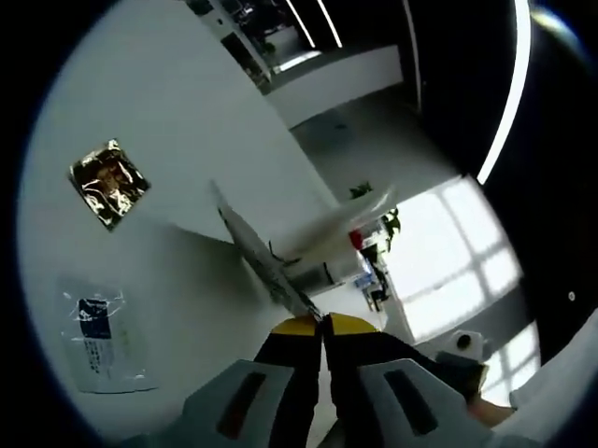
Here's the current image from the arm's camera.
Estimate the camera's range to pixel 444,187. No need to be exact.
Close to 89 inches.
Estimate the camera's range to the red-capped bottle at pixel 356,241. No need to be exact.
Close to 10 inches.
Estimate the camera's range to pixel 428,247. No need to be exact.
Close to 84 inches.
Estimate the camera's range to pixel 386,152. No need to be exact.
Close to 104 inches.
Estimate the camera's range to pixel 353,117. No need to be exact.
Close to 117 inches.
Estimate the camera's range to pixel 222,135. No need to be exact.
Close to 11 inches.
